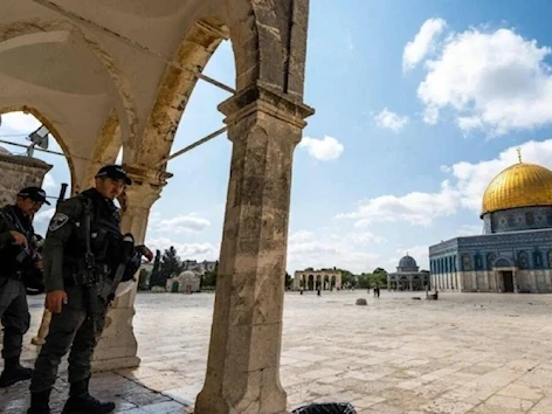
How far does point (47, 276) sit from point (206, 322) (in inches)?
311

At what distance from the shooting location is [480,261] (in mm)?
38157

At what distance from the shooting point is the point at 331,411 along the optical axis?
7.94 ft

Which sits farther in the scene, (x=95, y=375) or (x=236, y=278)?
(x=95, y=375)

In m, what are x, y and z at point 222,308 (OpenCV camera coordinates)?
(-0.41, 0.78, 2.67)

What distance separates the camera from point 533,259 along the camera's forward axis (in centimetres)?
3458

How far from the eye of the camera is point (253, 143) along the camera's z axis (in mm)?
2875

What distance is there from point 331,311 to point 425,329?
20.3ft

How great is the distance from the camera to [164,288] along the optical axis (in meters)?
45.9

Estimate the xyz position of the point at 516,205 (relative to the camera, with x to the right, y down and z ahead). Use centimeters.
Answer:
(2684, -18, 3694)

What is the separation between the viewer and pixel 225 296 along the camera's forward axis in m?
2.67

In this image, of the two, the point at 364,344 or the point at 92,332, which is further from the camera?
the point at 364,344

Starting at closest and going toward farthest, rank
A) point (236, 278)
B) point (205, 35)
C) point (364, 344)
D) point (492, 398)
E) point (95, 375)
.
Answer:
point (236, 278)
point (492, 398)
point (95, 375)
point (205, 35)
point (364, 344)

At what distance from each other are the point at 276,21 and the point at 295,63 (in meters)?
0.46

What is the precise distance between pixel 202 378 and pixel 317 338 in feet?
11.7

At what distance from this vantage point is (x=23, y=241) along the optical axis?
3229 mm

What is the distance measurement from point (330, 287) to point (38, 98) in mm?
60439

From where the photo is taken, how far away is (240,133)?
118 inches

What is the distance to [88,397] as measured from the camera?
278 cm

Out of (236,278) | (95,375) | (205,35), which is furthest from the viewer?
(205,35)

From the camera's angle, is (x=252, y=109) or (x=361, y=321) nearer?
(x=252, y=109)

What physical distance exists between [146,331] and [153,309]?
24.5ft

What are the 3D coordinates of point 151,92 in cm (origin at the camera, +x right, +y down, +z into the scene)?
(-186, -171, 520)
